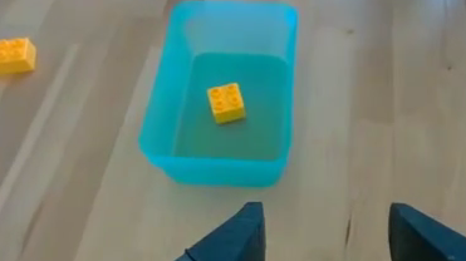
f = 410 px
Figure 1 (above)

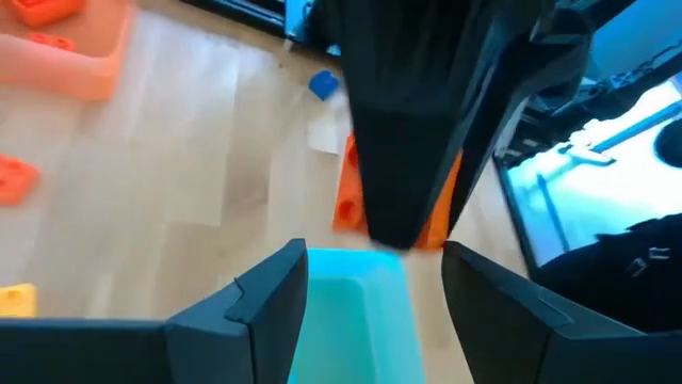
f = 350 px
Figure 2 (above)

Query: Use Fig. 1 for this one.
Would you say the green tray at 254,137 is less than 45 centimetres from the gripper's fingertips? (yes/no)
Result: yes
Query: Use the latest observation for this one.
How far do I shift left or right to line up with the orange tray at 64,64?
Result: 27.2 centimetres left
